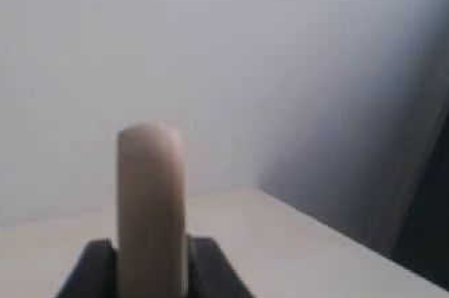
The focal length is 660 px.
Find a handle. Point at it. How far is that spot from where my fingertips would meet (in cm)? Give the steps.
Where the fingertips would meet: pixel (151, 286), depth ≈ 12.0 cm
Handle: pixel (152, 262), depth ≈ 9.5 cm
Forward = object depth − fingertip depth = 9.5 − 12.0 = -2.5 cm
Right of the fingertips ≈ 0.0 cm
Down from the fingertips ≈ -1.0 cm
Distance = √(forward² + right² + down²) = √((-2.5)² + 0.0² + (-1.0)²) = 2.7 cm
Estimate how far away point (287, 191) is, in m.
1.03
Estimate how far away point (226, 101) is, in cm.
81.2
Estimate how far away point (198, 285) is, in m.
0.10
